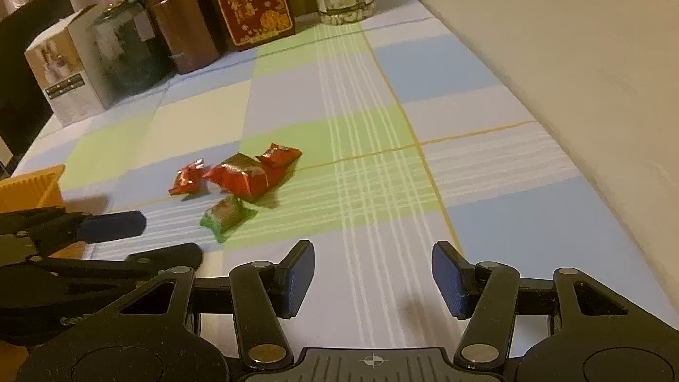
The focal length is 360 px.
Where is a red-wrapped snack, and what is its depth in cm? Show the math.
Pixel: (240, 174)
Endpoints: (236, 196), (249, 157)
Size in pixels = √((249 - 236)² + (196 - 157)²) = 41 px
Actual size ≈ 3.6 cm
Distance = focal length × actual size / size in pixels = 360 × 3.6 / 41 = 31.6 cm
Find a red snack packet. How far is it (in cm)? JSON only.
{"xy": [189, 177], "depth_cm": 32.3}
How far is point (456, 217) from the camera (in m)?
0.26
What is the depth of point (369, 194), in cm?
29.0
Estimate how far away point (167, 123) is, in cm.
44.9
